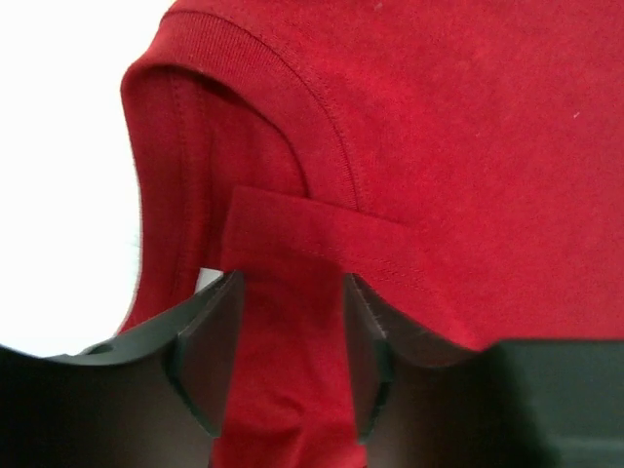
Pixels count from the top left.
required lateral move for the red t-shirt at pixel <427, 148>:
right
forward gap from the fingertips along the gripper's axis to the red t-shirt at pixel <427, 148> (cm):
4.4
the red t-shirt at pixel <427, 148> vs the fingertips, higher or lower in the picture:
higher
